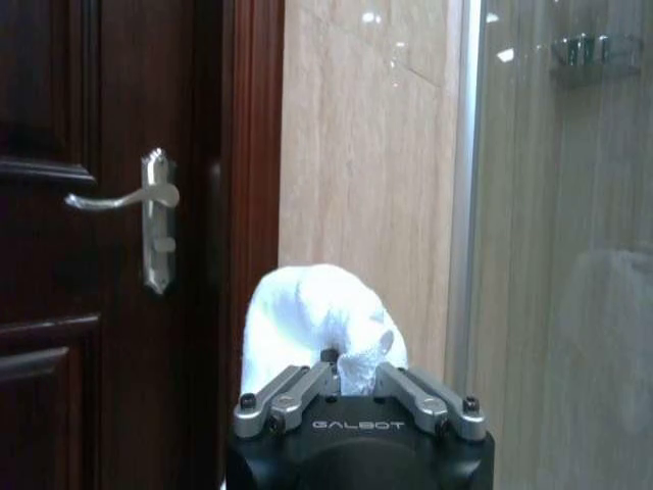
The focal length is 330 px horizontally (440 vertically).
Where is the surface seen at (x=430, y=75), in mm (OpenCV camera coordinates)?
(183, -245, 625)

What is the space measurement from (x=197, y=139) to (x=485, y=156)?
60.1 centimetres

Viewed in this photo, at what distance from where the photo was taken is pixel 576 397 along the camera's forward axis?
2.109ft

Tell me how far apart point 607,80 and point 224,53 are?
0.685 meters

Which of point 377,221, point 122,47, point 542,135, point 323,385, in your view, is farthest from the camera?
point 542,135

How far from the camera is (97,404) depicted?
0.396m

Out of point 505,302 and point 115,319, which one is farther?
point 505,302

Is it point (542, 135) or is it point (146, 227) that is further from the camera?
point (542, 135)

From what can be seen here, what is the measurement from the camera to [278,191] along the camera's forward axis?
0.450 meters

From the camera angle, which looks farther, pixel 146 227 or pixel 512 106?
pixel 512 106

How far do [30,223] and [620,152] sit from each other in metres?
0.893

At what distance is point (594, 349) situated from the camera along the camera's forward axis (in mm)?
626

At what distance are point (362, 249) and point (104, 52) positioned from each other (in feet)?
1.287

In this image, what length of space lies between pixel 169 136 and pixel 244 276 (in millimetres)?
169

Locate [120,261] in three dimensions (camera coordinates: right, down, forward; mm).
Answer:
(-259, 12, 404)

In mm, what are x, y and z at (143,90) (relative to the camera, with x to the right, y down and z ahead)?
(-237, -149, 414)

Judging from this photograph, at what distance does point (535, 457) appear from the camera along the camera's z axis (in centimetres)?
68.8

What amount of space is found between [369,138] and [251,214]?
0.222 metres

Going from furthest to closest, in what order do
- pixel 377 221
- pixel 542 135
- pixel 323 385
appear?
pixel 542 135
pixel 377 221
pixel 323 385

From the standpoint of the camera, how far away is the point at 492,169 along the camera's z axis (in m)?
0.729

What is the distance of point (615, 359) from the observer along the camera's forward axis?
0.605 m

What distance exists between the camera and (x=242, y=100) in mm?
433

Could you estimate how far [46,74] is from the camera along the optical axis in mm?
356
